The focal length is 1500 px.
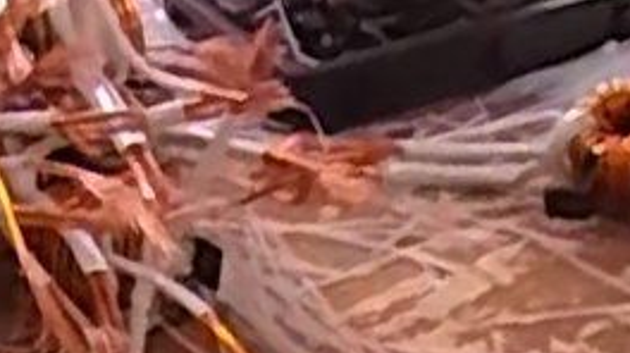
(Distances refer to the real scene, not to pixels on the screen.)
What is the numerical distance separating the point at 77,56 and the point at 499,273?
31.2 centimetres

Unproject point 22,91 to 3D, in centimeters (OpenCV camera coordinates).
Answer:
(-16.2, -4.7, 82.6)

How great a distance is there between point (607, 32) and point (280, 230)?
15.01 inches

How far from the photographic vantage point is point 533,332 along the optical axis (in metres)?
0.906

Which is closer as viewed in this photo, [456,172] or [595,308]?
[595,308]

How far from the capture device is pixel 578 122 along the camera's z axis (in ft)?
3.344

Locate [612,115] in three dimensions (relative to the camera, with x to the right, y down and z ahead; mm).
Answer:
(197, -41, 1013)

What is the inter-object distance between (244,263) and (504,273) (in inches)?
6.54

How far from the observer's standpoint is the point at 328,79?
3.423 feet

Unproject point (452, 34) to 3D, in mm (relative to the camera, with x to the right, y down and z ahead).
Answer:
(100, -104, 1103)

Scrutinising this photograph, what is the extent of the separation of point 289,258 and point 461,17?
29.5 centimetres

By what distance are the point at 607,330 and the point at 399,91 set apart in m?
0.268

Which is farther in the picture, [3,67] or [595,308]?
[595,308]

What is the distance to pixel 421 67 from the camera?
109.7 centimetres

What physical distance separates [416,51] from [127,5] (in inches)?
8.76

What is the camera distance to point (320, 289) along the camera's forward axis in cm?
94.3

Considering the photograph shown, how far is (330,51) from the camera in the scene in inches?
44.19

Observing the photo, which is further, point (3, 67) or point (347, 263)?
point (347, 263)

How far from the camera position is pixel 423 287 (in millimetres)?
942

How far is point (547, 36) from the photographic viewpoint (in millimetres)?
1184

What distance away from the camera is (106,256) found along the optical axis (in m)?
0.827

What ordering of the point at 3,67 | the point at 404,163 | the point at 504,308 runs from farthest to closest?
the point at 404,163 > the point at 504,308 > the point at 3,67

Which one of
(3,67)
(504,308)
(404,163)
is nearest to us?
(3,67)
